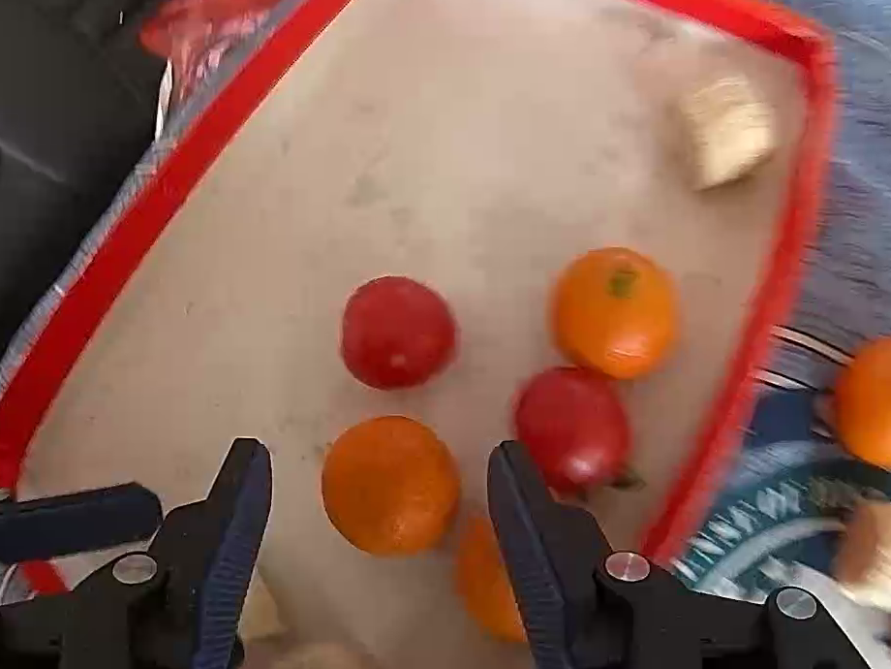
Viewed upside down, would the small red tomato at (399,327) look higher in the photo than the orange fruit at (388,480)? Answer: no
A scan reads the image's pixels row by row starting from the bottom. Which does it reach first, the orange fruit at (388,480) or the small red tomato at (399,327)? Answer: the orange fruit
